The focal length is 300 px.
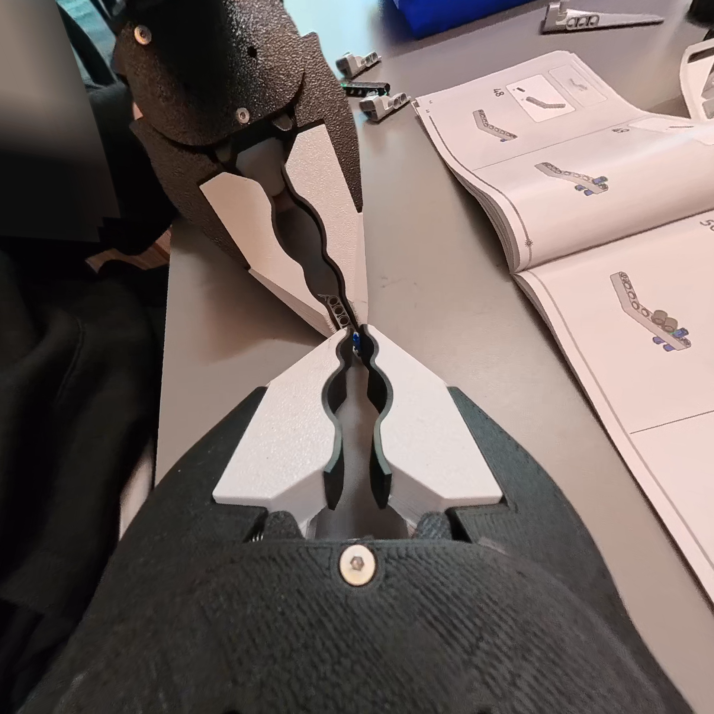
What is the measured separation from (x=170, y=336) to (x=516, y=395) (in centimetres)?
21.6

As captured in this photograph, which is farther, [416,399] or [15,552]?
[15,552]

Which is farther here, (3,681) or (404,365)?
(3,681)

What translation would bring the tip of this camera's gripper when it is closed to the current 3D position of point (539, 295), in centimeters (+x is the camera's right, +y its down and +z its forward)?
(9.6, -1.8, 0.5)

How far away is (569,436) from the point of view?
0.14 meters

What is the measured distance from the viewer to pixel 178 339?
0.20 meters

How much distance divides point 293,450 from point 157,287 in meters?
0.32

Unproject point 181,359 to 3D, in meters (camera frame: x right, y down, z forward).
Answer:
(-0.114, 0.002, 0.195)

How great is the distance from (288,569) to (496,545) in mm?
38

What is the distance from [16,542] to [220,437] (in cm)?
18.4

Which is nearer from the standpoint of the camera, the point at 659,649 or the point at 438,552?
the point at 438,552

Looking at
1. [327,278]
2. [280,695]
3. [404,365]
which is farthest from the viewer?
[327,278]

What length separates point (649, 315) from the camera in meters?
0.15

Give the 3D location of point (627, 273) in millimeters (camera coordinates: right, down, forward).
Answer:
(140, -43, 155)

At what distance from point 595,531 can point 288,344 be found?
0.17 meters

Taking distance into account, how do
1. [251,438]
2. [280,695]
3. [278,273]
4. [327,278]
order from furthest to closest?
[327,278], [278,273], [251,438], [280,695]

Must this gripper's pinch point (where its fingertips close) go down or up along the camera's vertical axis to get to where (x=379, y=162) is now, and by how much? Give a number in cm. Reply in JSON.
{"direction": "up", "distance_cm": 13.7}

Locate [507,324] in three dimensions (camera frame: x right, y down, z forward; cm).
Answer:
(8.2, -1.8, 16.4)

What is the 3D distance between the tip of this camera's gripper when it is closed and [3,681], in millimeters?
274

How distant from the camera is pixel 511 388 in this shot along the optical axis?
15.0 centimetres

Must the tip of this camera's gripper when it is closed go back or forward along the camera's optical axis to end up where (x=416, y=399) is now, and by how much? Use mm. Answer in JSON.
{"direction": "back", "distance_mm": 63}

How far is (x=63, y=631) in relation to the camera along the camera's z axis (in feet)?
0.56

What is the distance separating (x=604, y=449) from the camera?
133mm

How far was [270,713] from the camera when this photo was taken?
3.7 cm

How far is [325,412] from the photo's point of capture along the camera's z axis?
3.34 inches

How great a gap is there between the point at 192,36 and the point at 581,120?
0.789 feet

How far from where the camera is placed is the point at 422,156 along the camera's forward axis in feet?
0.75
